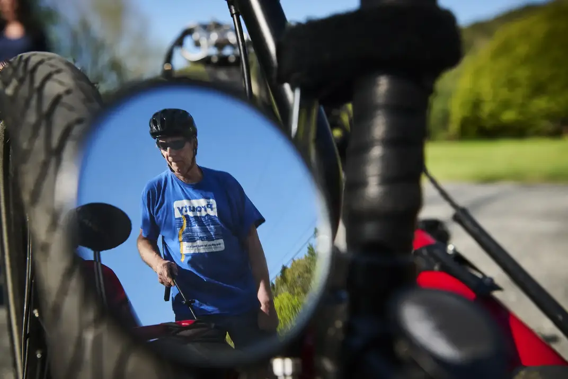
Q: How far is the black foam handlebar grip from where the picture was taken (centimetres)?
A: 45.1
